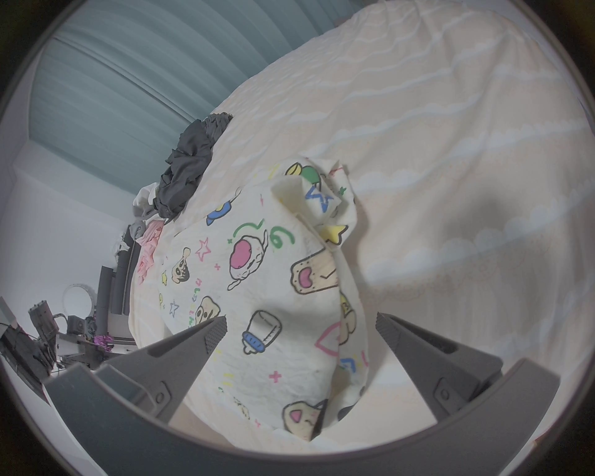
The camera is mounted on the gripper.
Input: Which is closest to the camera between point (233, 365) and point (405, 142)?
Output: Point (233, 365)
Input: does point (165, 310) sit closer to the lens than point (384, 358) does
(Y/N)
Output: N
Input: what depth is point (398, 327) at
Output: About 6.4 cm
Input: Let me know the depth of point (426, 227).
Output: About 9.5 cm
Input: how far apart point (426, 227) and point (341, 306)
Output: About 8.2 cm
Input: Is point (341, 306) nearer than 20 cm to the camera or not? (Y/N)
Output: Y
